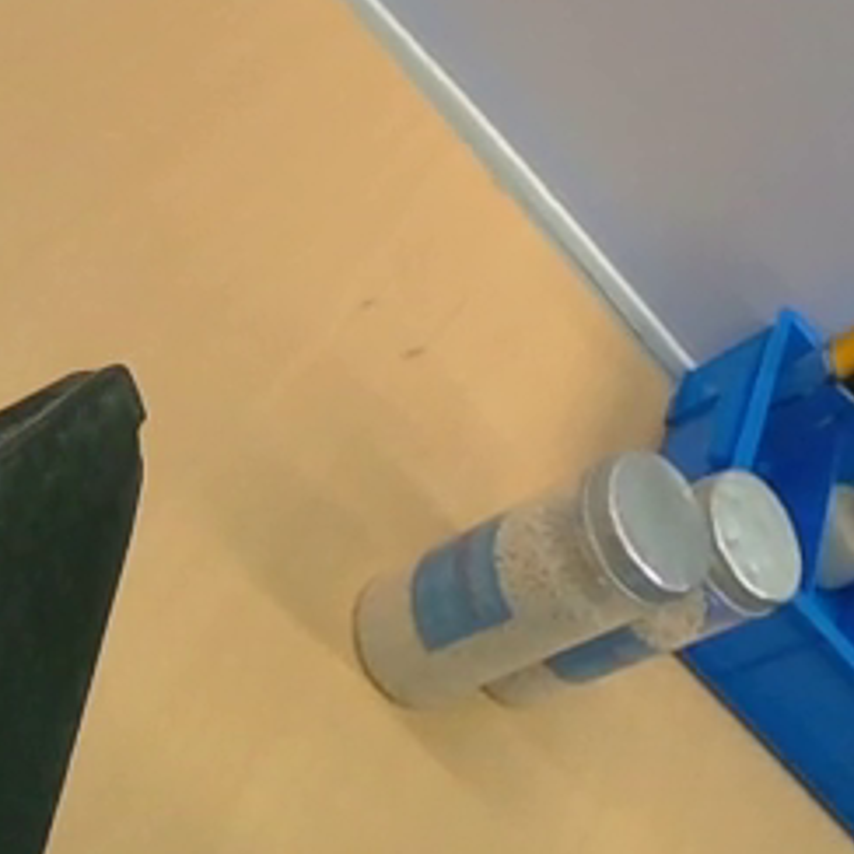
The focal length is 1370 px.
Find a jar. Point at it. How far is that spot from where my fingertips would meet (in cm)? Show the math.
Where the fingertips would meet: at (512, 397), depth ≈ 14.9 cm
Jar: at (568, 568), depth ≈ 50.3 cm
Ahead = object depth − fingertip depth = 50.3 − 14.9 = 35.4 cm
Right of the fingertips ≈ 0.7 cm
Down from the fingertips ≈ 10.2 cm
Straight-line distance = √(ahead² + right² + down²) = √(35.4² + 0.7² + 10.2²) = 36.8 cm
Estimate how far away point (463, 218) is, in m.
0.766
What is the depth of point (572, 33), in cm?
79.5
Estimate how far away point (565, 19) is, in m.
0.793
